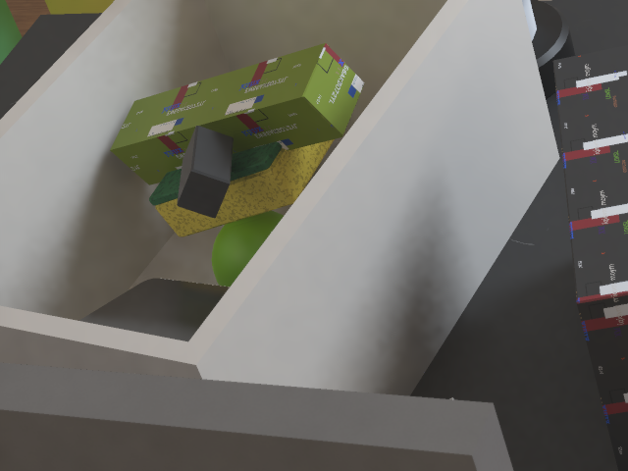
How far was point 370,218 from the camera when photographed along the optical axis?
98.8 centimetres

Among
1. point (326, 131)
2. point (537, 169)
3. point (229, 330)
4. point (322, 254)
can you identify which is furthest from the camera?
point (537, 169)

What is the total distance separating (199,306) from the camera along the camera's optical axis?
3.399 ft

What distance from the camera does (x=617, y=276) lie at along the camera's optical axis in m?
0.861

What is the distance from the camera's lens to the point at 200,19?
48.82 inches

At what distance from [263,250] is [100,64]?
28.8cm

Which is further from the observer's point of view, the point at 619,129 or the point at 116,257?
the point at 116,257

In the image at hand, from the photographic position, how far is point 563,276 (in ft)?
3.601

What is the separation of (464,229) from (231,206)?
15.0cm

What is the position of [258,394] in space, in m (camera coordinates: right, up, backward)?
(-0.017, -0.048, -0.522)

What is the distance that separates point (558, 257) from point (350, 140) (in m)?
0.205

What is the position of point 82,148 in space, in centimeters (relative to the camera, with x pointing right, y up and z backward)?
(-15.2, 5.7, -114.9)

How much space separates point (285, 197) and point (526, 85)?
0.180 m

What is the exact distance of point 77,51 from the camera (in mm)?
1140

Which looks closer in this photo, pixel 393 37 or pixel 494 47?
pixel 494 47

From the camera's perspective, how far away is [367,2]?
116.3 centimetres

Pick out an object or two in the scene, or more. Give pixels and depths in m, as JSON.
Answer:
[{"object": "block", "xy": [205, 172], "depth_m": 1.041}]

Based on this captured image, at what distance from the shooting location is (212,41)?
1.255m
